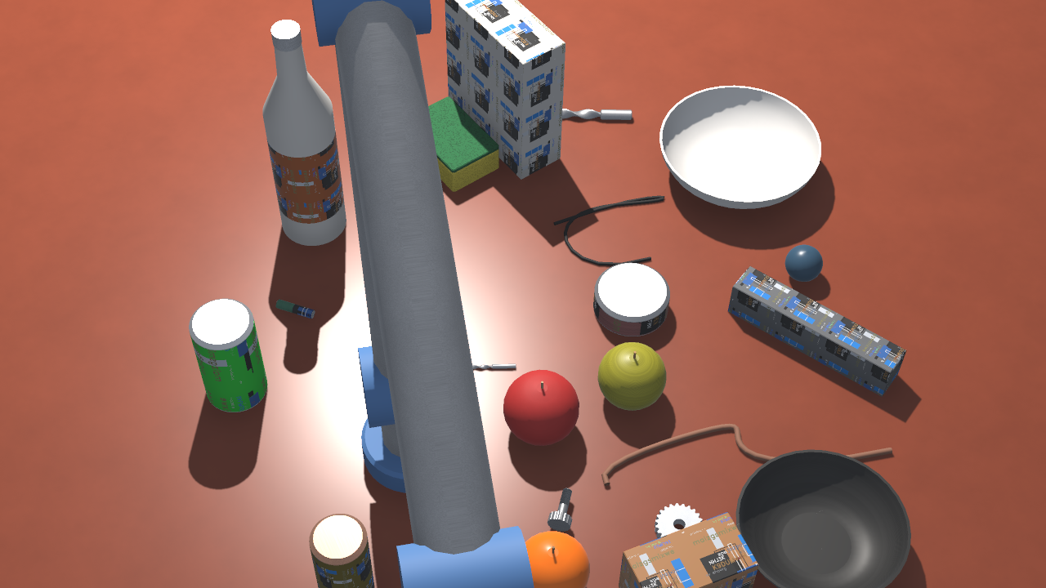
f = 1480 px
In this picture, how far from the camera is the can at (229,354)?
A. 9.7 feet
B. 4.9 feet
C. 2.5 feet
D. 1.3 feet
B. 4.9 feet
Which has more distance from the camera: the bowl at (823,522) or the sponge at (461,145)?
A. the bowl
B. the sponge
B. the sponge
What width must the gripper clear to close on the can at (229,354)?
0.2 feet.
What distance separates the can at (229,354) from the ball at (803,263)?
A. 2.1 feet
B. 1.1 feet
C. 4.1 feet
A. 2.1 feet
